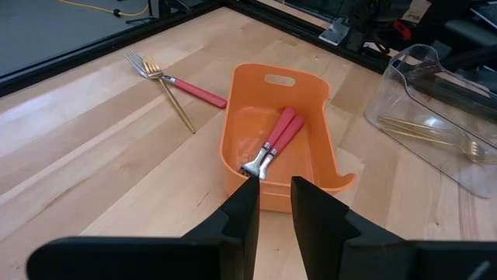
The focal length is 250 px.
Gripper needs to go left or right to reach the orange tray located at (301, 162)? -> right
What's the along-axis gap between the gripper tips and the orange tray located at (301, 162) (millimetres)? -> ~234 millimetres
